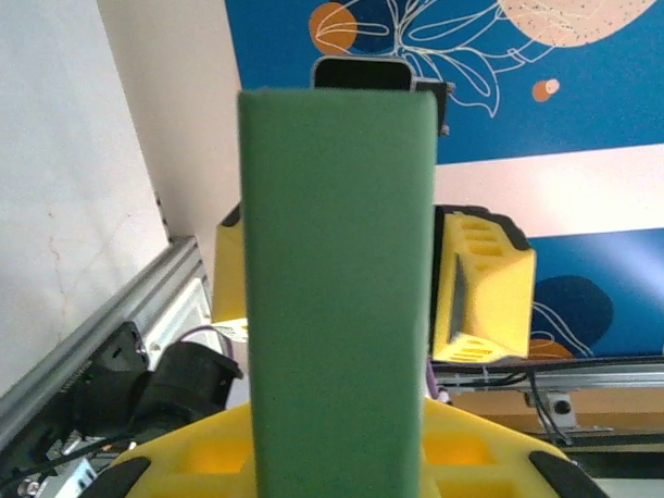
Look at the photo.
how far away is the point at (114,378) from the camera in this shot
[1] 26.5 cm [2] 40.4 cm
2
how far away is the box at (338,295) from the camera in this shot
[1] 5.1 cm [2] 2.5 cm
1
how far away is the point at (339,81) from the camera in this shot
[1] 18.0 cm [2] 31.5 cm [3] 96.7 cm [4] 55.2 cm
1
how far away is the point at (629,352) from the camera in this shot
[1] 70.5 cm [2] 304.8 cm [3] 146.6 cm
1
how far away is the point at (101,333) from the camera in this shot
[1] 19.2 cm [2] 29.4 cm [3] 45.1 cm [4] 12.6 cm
3
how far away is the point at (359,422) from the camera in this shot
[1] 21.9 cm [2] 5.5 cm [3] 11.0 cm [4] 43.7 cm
2
